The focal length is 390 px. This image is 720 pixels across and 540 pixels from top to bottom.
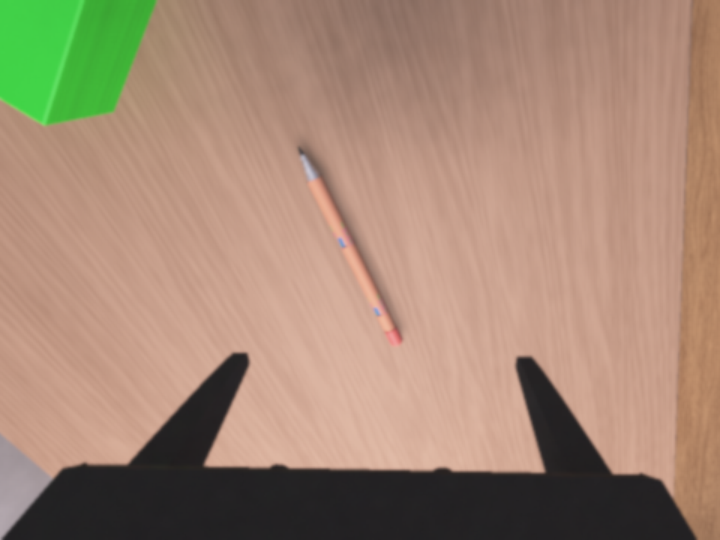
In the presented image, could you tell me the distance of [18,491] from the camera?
0.516 metres

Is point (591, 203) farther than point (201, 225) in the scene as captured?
No

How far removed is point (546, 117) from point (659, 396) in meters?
0.235

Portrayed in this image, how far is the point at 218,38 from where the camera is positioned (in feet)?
0.636

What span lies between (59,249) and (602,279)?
1.098ft

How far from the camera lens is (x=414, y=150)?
209 mm

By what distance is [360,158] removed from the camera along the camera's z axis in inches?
8.41

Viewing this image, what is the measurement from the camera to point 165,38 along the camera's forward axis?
0.196 m

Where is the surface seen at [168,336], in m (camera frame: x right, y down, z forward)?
(-0.127, 0.046, 0.284)

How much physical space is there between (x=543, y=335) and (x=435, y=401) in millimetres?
95

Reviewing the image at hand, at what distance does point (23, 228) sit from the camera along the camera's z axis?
0.253m

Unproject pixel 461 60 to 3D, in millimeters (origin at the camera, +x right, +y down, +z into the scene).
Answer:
(50, -102, 186)

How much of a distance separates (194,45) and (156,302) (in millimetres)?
157

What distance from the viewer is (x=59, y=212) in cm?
24.6

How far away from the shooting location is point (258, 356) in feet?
0.941

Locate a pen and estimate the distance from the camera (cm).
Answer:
[350,249], 23.1 cm

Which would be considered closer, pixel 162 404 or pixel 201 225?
pixel 201 225
